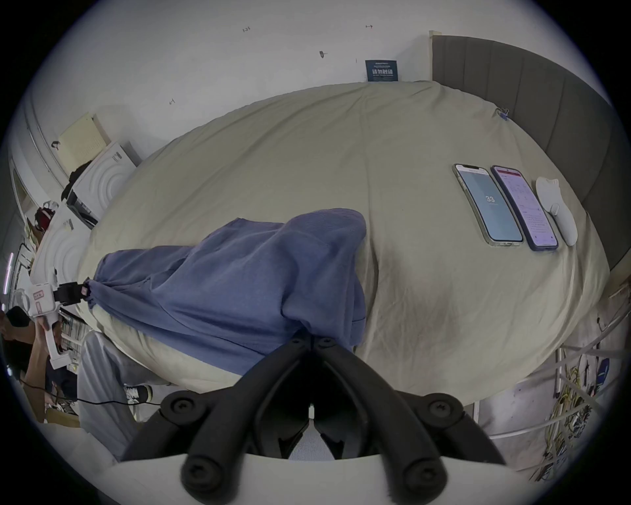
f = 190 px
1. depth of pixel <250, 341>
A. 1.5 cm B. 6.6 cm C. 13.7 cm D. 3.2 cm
C
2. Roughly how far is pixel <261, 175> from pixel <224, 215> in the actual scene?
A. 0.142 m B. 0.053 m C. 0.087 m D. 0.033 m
C
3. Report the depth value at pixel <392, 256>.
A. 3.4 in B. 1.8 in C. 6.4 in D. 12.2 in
C
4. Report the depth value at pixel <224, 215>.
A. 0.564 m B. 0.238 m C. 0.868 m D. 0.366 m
B
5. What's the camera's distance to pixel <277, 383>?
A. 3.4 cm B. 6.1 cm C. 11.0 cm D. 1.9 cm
B
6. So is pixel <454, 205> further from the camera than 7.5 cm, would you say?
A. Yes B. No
A
